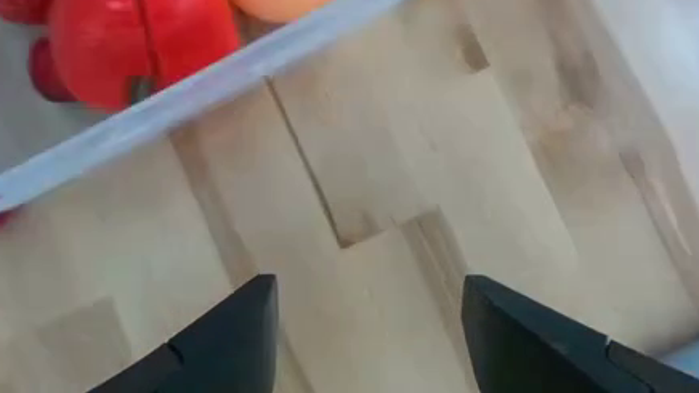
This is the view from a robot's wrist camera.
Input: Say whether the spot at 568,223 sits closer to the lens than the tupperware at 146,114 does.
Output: no
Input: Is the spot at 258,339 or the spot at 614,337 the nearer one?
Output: the spot at 258,339
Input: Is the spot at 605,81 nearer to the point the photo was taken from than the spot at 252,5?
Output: no
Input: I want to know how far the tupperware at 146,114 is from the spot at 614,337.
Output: 195 mm
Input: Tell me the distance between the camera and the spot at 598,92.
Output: 224 mm
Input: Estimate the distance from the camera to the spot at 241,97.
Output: 207 mm
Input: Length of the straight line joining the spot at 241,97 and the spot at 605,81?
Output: 152 mm
